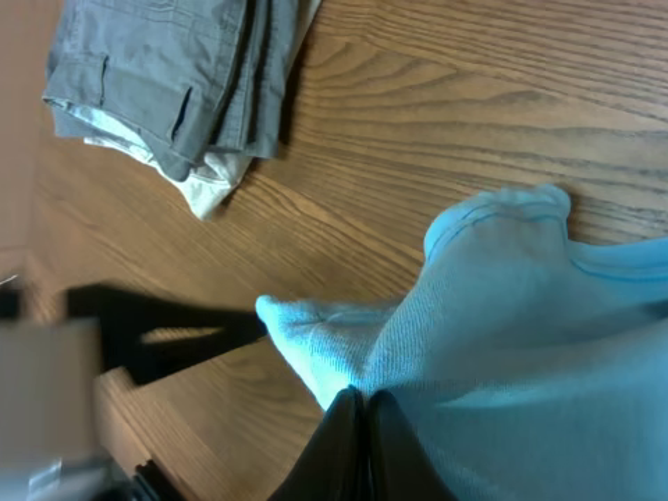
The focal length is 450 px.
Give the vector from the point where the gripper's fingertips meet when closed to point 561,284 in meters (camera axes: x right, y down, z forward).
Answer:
(0.108, -0.017, 0.123)

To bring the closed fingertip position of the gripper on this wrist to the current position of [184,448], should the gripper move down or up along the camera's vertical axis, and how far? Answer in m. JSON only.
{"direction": "down", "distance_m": 0.178}

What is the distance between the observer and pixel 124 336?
7.57 inches

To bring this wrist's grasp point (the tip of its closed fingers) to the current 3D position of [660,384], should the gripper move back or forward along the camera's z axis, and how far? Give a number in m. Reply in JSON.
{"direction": "forward", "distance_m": 0.099}

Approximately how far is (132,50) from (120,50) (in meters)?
0.021

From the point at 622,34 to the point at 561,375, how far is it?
18.0 centimetres

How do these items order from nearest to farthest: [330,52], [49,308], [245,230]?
1. [330,52]
2. [245,230]
3. [49,308]

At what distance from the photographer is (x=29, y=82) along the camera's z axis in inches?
26.65

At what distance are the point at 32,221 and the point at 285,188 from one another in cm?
53.6

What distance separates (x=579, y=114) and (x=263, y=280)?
0.274 m

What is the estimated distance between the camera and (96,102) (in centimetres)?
42.1

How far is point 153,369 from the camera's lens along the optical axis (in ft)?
0.725

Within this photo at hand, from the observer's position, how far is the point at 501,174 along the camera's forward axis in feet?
0.881

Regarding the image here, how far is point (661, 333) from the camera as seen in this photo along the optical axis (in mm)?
204

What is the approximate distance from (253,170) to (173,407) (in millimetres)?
280

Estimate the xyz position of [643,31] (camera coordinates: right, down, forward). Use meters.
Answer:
(0.159, -0.113, 0.219)

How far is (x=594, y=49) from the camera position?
23.3cm

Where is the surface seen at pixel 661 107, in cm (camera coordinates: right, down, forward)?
(16.6, -7.2, 21.6)

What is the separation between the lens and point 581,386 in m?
0.184

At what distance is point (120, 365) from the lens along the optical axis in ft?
0.678

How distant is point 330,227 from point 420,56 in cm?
13.9

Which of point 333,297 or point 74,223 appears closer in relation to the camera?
point 333,297

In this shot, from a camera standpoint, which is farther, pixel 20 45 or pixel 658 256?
pixel 20 45

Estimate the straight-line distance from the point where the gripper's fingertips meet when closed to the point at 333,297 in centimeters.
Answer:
26.0

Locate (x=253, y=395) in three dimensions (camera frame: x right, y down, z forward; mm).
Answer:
(-73, 133, 419)

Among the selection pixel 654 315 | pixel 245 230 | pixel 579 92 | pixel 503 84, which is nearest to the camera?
pixel 654 315

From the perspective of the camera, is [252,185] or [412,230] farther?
[252,185]
